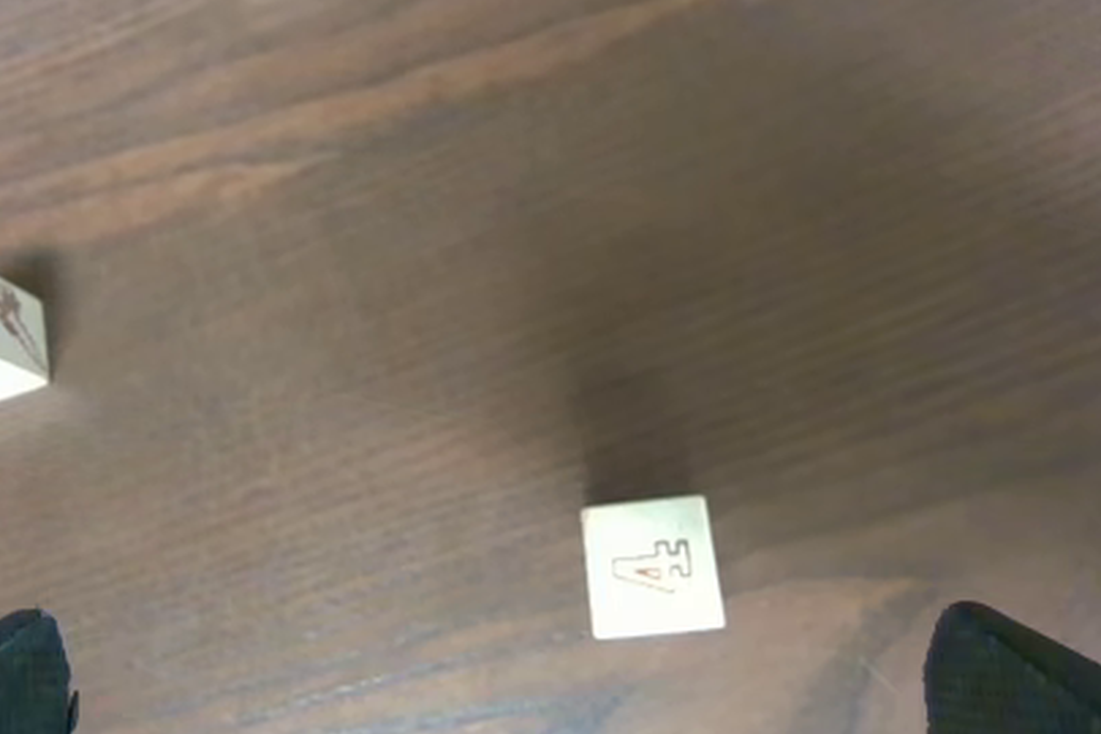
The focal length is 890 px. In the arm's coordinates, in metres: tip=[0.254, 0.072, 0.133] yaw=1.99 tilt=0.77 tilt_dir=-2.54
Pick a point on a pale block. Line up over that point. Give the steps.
Pale block: at (653, 566)
Spot straight below the gripper: (583, 666)
Error right in the image ≈ 0.019 m
Error up in the image ≈ 0.022 m
Image right, in the arm's axes = (cos(yaw), sin(yaw)) = (cos(1.99), sin(1.99)) = (-0.407, 0.913)
Image up, in the arm's axes = (-sin(yaw), cos(yaw)) = (-0.913, -0.407)
Move = error right × image right + error up × image up = 0.019 × (-0.407, 0.913) + 0.022 × (-0.913, -0.407) = (-0.028, 0.008) m
New position = tip + move = (0.254, 0.072) + (-0.028, 0.008) = (0.226, 0.080) m
Distance to move = √((-0.028)² + 0.008²) = 0.029 m
Lined up already (within 0.02 m)? 0.029 ≥ 0.02, so no
